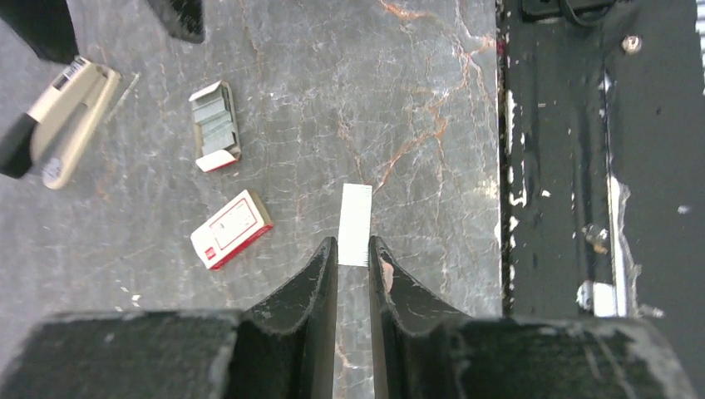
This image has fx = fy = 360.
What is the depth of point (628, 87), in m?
0.230
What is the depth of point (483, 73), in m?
0.267
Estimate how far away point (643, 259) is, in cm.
21.4
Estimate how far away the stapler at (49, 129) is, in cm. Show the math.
Real size: about 13.2 cm
Edges: (28, 171), (86, 60)
Size in the image = sqrt((86 - 28)^2 + (171 - 60)^2) = 125 px
Depth = focal length * real size / size in the image = 360 * 13.2 / 125 = 38.0 cm
